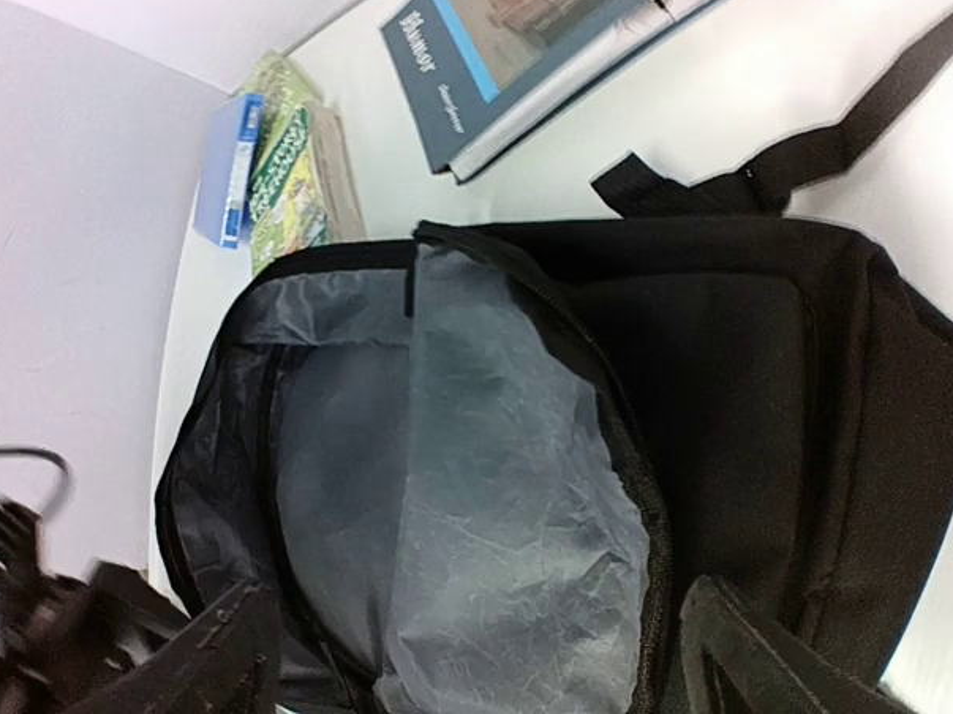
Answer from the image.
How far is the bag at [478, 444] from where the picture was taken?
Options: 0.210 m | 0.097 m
0.210 m
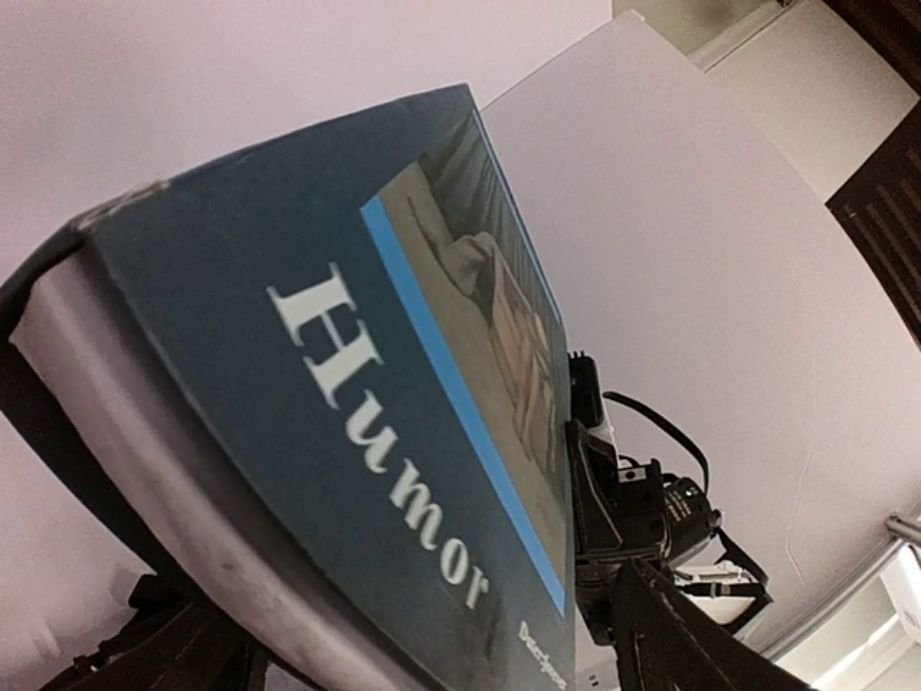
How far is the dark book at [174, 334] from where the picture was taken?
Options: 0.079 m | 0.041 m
0.041 m
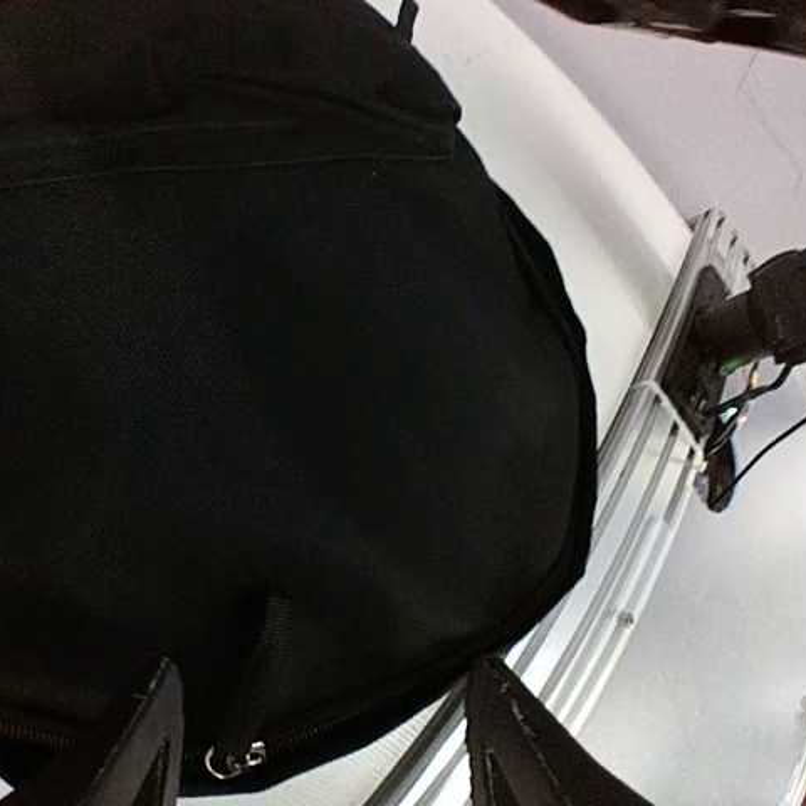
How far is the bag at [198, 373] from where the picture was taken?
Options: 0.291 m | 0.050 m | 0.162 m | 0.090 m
0.162 m
